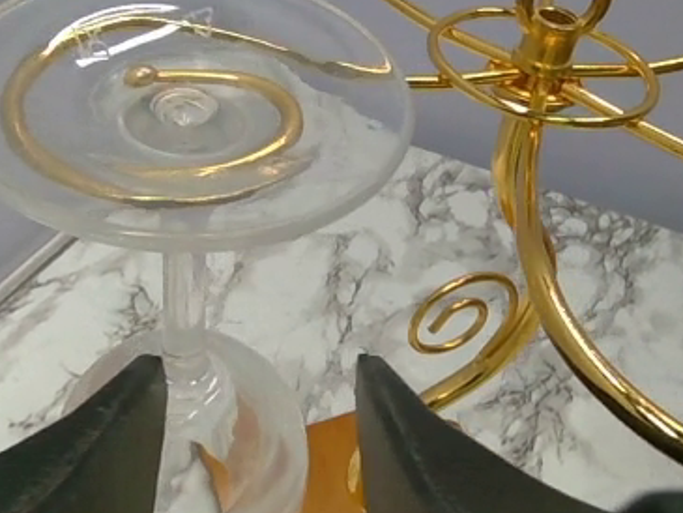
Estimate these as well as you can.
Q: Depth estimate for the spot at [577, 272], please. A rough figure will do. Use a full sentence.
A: The distance between the lens and the spot at [577, 272] is 0.63 metres.
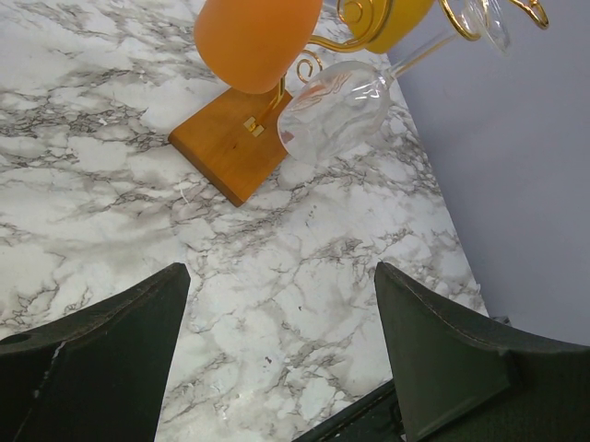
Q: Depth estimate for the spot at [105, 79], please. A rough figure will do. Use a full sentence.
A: The distance between the lens and the spot at [105, 79] is 0.42 metres.
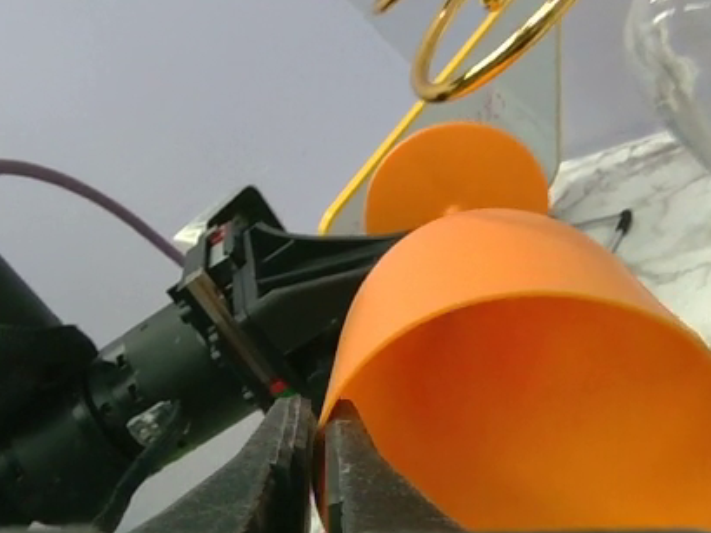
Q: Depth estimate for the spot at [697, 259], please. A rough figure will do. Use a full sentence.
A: The distance between the lens and the spot at [697, 259] is 0.55 metres.
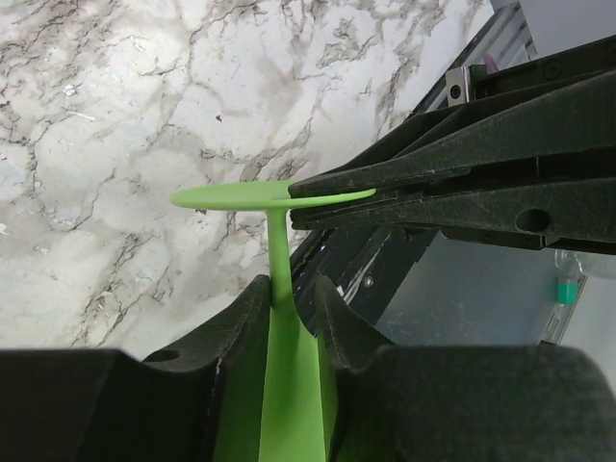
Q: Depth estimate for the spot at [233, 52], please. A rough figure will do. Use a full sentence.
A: The distance between the lens and the spot at [233, 52] is 0.32 metres.
